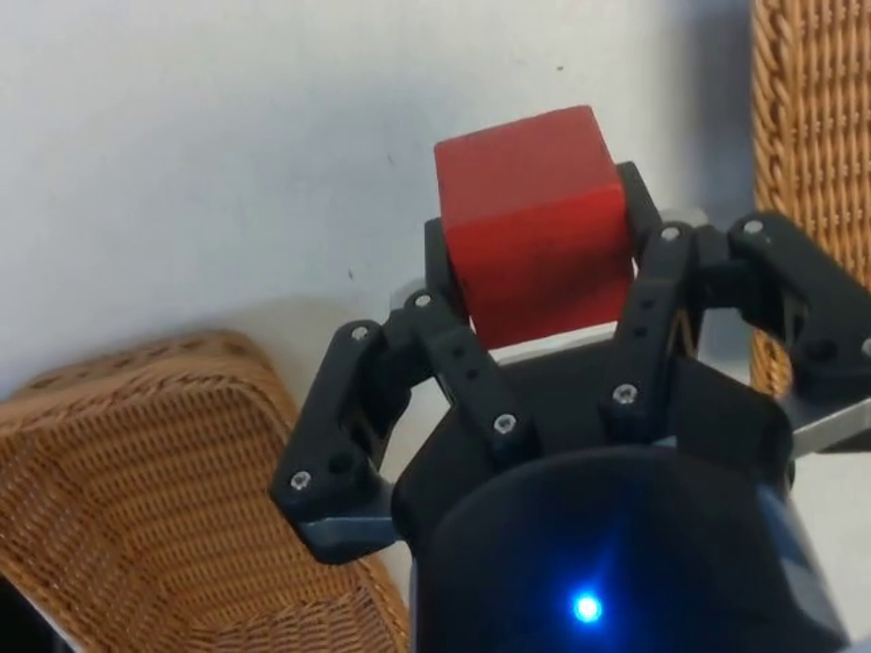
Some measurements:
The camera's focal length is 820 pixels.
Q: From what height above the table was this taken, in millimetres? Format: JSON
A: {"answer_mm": 361}
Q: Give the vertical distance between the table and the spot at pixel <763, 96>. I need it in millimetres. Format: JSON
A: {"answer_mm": 55}
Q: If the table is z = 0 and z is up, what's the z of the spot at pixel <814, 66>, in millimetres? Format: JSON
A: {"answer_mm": 16}
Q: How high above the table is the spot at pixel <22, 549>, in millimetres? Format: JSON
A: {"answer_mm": 53}
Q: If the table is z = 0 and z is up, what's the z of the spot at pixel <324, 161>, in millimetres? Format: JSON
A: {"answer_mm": 0}
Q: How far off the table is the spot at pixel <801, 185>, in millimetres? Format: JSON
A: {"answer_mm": 18}
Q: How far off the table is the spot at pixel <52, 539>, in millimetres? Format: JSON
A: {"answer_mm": 38}
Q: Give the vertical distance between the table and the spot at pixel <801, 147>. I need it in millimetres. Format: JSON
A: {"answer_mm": 18}
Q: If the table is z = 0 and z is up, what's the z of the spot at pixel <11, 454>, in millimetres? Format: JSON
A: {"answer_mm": 25}
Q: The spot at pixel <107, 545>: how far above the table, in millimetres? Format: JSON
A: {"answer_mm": 19}
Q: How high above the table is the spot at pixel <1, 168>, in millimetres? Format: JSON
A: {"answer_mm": 0}
